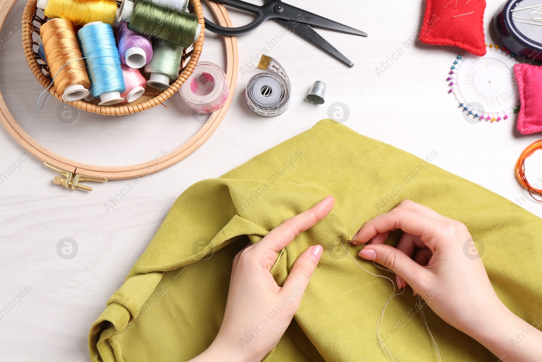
The z-distance from the camera to the rolled measuring tape near column 269, row 89 is 45.7 centimeters.
The z-distance from the camera to the pink thread in clear spool near column 205, row 88 is 45.7 centimeters.
The z-distance from the camera to the green thread spool near column 164, row 64 is 41.6 centimeters.
The z-distance from the camera to the blue thread spool near column 102, row 62 is 39.7 centimeters.
The z-distance from the camera to the purple thread spool near column 133, row 47 is 40.4 centimeters.
The z-distance from the camera to the spot at column 5, row 132 is 45.0 centimeters.
